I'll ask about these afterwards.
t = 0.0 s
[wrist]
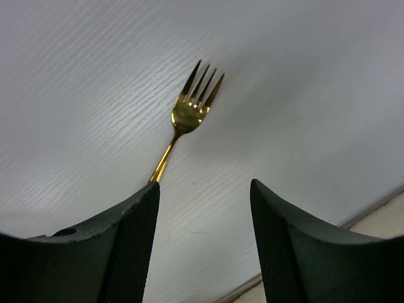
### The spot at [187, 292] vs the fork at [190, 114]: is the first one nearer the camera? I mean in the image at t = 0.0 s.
No.

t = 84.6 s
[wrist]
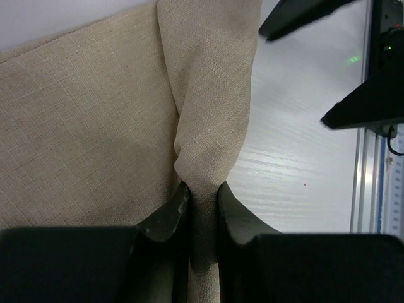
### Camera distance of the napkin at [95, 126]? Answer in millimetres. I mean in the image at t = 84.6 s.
Around 127 millimetres.

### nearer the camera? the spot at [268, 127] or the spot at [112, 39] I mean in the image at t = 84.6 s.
The spot at [112, 39].

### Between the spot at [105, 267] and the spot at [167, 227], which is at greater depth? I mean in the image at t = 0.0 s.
The spot at [167, 227].

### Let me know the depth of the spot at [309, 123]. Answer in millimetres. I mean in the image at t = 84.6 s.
Around 233 millimetres.

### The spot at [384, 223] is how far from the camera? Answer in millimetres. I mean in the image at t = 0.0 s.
Around 214 millimetres.

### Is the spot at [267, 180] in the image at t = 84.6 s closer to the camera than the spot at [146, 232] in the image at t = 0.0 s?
No.

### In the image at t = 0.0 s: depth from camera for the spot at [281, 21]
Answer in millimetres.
Around 170 millimetres.

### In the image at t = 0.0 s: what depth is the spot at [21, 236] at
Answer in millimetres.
Around 220 millimetres.

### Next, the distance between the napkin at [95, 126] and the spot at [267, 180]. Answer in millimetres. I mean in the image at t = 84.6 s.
Around 133 millimetres.

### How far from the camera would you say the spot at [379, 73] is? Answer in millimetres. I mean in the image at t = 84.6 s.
Around 152 millimetres.

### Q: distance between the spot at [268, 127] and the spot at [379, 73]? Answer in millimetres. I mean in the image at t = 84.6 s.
Around 80 millimetres.

